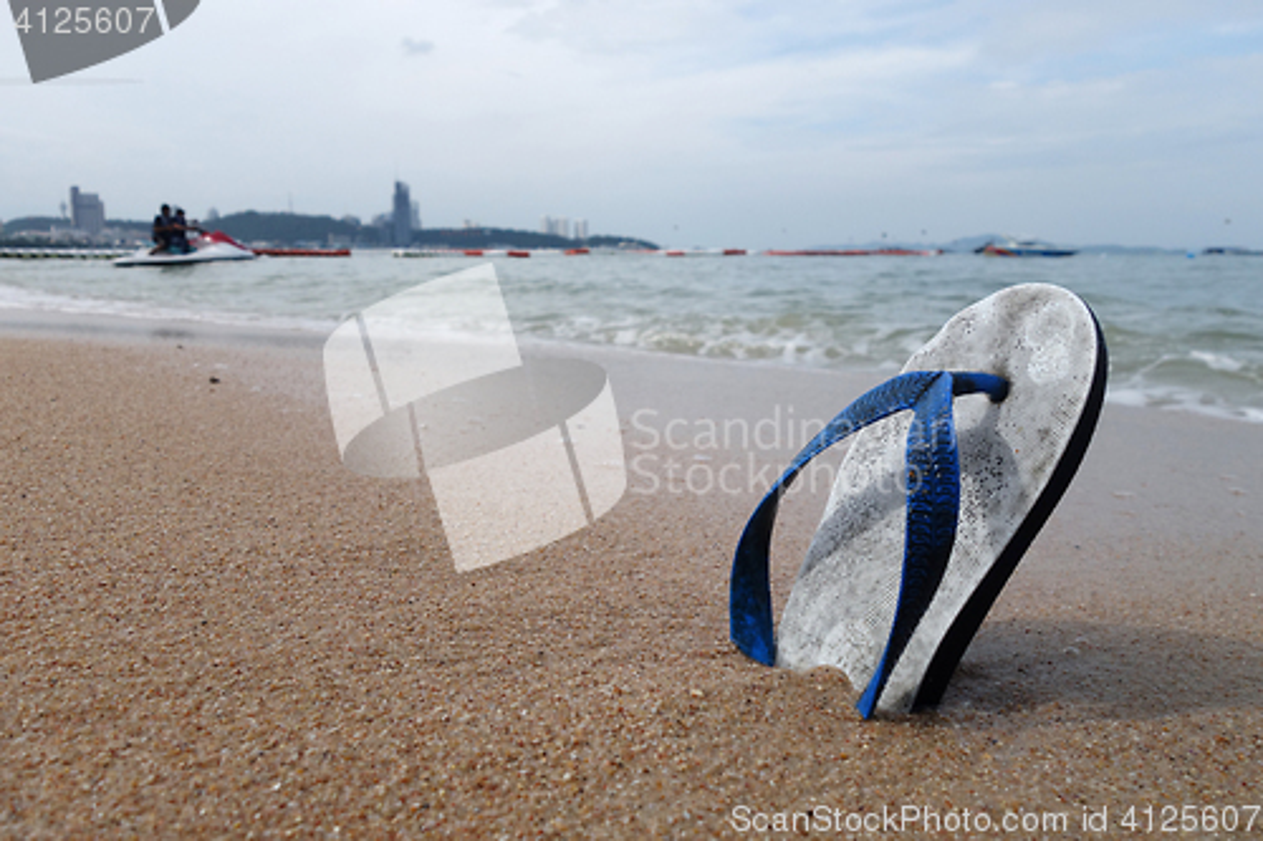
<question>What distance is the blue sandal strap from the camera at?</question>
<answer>About 14 inches</answer>
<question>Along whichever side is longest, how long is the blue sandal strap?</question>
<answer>About 6 inches</answer>
